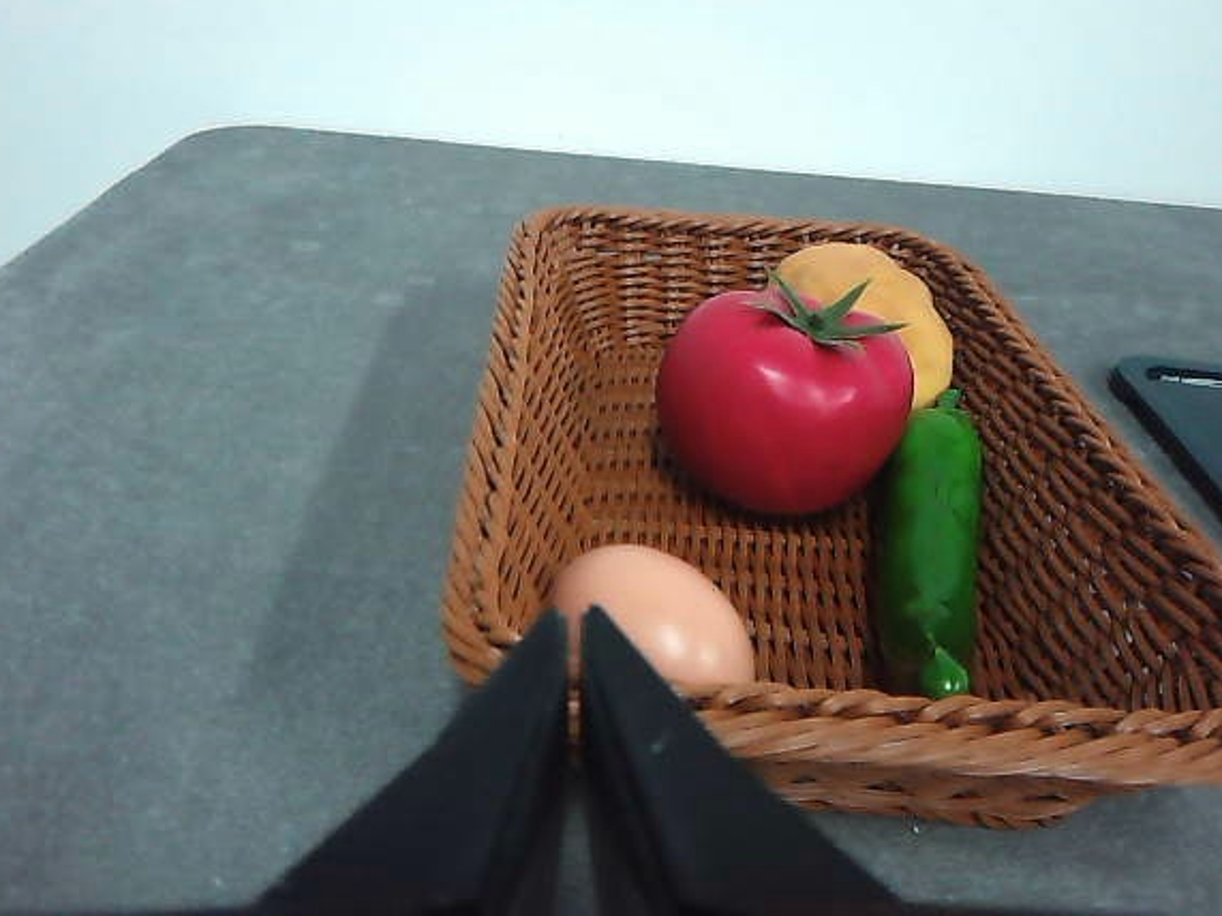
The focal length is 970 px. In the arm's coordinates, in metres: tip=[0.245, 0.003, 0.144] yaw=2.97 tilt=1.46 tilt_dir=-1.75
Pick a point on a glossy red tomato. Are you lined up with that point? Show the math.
Glossy red tomato: at (786, 403)
Where the gripper would land if lowered straight down: below the image
Offset right in the image ~ 0.066 m
Offset up in the image ~ 0.167 m
Image right, in the arm's axes = (cos(yaw), sin(yaw)) = (cos(2.97), sin(2.97)) = (-0.985, 0.171)
Image up, in the arm's axes = (-sin(yaw), cos(yaw)) = (-0.171, -0.985)
Move = offset right * image right + offset up * image up = 0.066 * (-0.985, 0.171) + 0.167 * (-0.171, -0.985) = (-0.094, -0.153) m
New position = tip + move = (0.245, 0.003) + (-0.094, -0.153) = (0.151, -0.150) m
Length of the move = sqrt((-0.094)**2 + (-0.153)**2) = 0.180 m
Lined up (within 0.02 m)? 0.180 >= 0.02, so no
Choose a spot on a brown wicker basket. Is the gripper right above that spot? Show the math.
Brown wicker basket: at (516, 426)
Where the gripper would land if lowered straight down: below the image
Offset right in the image ~ -0.014 m
Offset up in the image ~ 0.153 m
Image right, in the arm's axes = (cos(yaw), sin(yaw)) = (cos(2.97), sin(2.97)) = (-0.985, 0.171)
Image up, in the arm's axes = (-sin(yaw), cos(yaw)) = (-0.171, -0.985)
Move = offset right * image right + offset up * image up = -0.014 * (-0.985, 0.171) + 0.153 * (-0.171, -0.985) = (-0.012, -0.153) m
New position = tip + move = (0.245, 0.003) + (-0.012, -0.153) = (0.233, -0.150) m
Length of the move = sqrt((-0.012)**2 + (-0.153)**2) = 0.153 m
Lined up (within 0.02 m)? 0.153 >= 0.02, so no
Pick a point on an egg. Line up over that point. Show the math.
Egg: at (655, 613)
Where the gripper would land if lowered straight down: below the image
Offset right in the image ~ 0.024 m
Offset up in the image ~ 0.092 m
Image right, in the arm's axes = (cos(yaw), sin(yaw)) = (cos(2.97), sin(2.97)) = (-0.985, 0.171)
Image up, in the arm's axes = (-sin(yaw), cos(yaw)) = (-0.171, -0.985)
Move = offset right * image right + offset up * image up = 0.024 * (-0.985, 0.171) + 0.092 * (-0.171, -0.985) = (-0.039, -0.087) m
New position = tip + move = (0.245, 0.003) + (-0.039, -0.087) = (0.206, -0.084) m
Length of the move = sqrt((-0.039)**2 + (-0.087)**2) = 0.095 m
Lined up before the move (within 0.02 m)? 0.095 >= 0.02, so no
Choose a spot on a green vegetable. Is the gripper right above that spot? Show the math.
Green vegetable: at (932, 531)
Where the gripper would land if lowered straight down: below the image
Offset right in the image ~ 0.112 m
Offset up in the image ~ 0.149 m
Image right, in the arm's axes = (cos(yaw), sin(yaw)) = (cos(2.97), sin(2.97)) = (-0.985, 0.171)
Image up, in the arm's axes = (-sin(yaw), cos(yaw)) = (-0.171, -0.985)
Move = offset right * image right + offset up * image up = 0.112 * (-0.985, 0.171) + 0.149 * (-0.171, -0.985) = (-0.136, -0.128) m
New position = tip + move = (0.245, 0.003) + (-0.136, -0.128) = (0.109, -0.125) m
Length of the move = sqrt((-0.136)**2 + (-0.128)**2) = 0.187 m
Lined up (within 0.02 m)? 0.187 >= 0.02, so no
